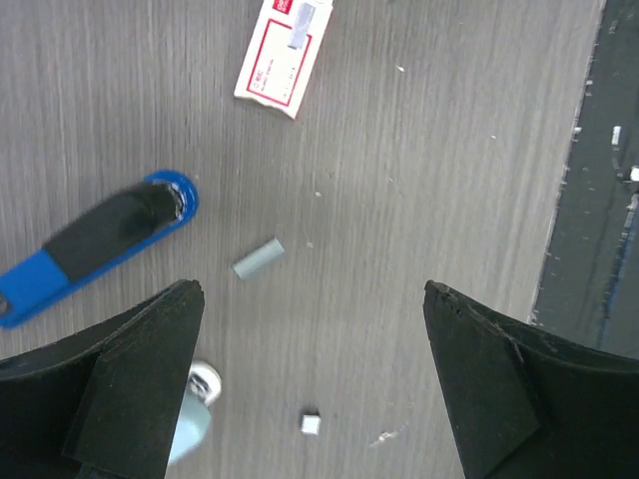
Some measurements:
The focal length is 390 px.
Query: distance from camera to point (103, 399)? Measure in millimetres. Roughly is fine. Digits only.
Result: 80
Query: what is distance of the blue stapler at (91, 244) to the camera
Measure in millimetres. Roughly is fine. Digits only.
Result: 196
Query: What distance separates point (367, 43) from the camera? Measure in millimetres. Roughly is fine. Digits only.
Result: 242
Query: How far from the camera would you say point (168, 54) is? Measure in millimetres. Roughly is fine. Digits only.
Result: 231
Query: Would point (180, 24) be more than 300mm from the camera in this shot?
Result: No.
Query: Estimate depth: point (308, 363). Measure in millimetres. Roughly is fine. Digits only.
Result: 285
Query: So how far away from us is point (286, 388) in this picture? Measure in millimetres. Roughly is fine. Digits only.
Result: 287
